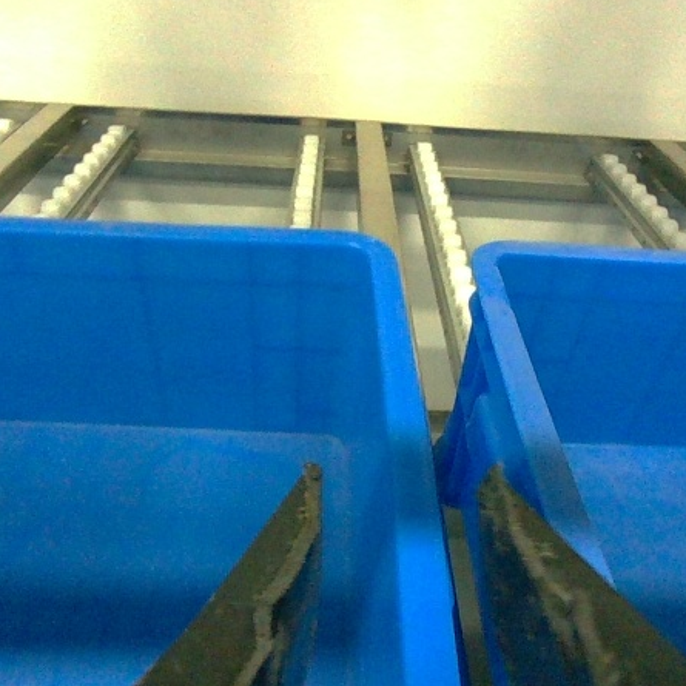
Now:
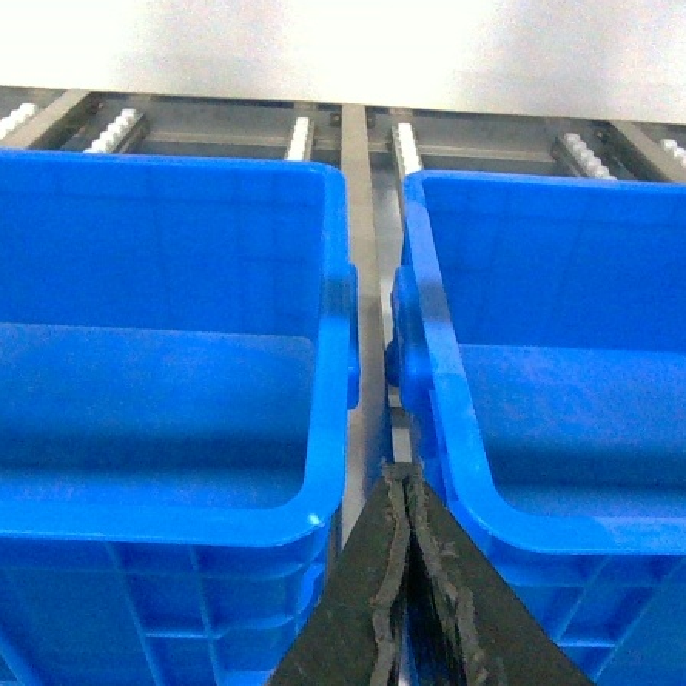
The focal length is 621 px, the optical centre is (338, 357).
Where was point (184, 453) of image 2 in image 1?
[184, 615]
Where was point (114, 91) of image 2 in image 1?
[101, 105]
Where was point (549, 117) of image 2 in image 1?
[582, 137]
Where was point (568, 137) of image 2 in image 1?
[605, 159]
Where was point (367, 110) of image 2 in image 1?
[384, 127]
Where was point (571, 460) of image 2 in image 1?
[679, 612]
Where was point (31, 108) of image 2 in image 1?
[6, 124]
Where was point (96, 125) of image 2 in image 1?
[80, 144]
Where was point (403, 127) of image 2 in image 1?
[423, 146]
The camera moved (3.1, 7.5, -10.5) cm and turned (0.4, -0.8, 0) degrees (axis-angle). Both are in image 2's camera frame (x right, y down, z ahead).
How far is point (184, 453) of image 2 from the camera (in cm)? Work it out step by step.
Match in image 1: (184, 615)
Lens distortion: small
Corrected for the turn = (184, 615) rotated by (-0.4, 0.8, 0) degrees = (193, 619)
Disparity in y = 619 − 453 = 166 px
Pixels from centre = 619 − 357 = 262 px
Depth = (focal length × move down − pixels from centre × move ahead) / disparity = (621 × 7.5 − 262 × (-10.5)) / 166 = (4657.5 − (-2751)) / 166 = 7408.5 / 166 = 44.6 cm
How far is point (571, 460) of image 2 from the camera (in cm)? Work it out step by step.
Match in image 1: (679, 612)
Lens distortion: small
Corrected for the turn = (679, 612) rotated by (-0.4, 0.8, 0) degrees = (691, 619)
Disparity in y = 619 − 460 = 159 px
Pixels from centre = 619 − 357 = 262 px
Depth = (focal length × move down − pixels from centre × move ahead) / disparity = (621 × 7.5 − 262 × (-10.5)) / 159 = (4657.5 − (-2751)) / 159 = 7408.5 / 159 = 46.6 cm
